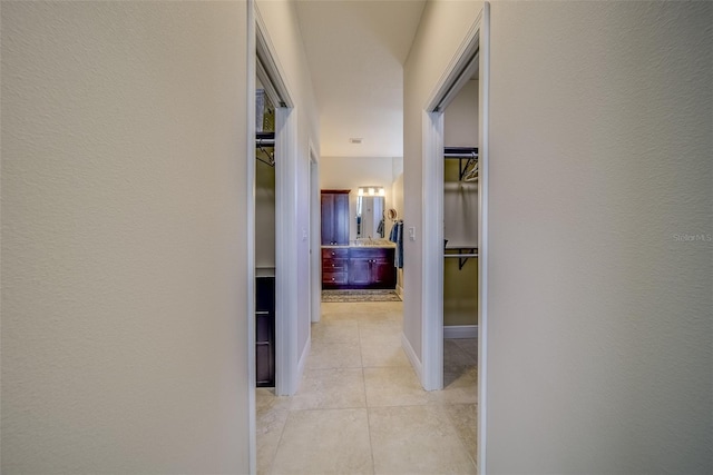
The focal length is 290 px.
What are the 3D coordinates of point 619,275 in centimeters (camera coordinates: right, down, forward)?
(57, 8, 62)

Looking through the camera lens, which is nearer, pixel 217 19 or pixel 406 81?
pixel 217 19

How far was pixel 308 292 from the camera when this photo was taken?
277 centimetres

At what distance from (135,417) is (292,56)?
7.13 feet

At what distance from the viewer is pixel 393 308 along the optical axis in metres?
4.25

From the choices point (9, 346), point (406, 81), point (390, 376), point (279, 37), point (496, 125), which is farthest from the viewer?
point (406, 81)

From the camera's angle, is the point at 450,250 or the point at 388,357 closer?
the point at 388,357

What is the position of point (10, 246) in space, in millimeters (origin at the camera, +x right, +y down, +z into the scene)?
(-442, 11, 366)

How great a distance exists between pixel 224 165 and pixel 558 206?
1.03m

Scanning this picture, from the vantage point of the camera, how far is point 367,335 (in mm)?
3184

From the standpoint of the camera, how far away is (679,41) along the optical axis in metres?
0.51

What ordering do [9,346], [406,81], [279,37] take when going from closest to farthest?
[9,346]
[279,37]
[406,81]

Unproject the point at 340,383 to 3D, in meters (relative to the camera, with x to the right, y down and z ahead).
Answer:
(-0.12, 1.11, 2.17)

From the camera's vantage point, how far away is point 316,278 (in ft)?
12.0

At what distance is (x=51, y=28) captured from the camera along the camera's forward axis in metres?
0.42

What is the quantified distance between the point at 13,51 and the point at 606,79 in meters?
1.04

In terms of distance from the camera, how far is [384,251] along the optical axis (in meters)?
5.43

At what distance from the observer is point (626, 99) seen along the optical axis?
0.60 metres

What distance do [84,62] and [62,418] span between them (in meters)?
0.56

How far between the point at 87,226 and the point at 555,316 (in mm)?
1093

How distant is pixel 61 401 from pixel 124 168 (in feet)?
1.29

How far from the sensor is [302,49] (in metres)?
2.40
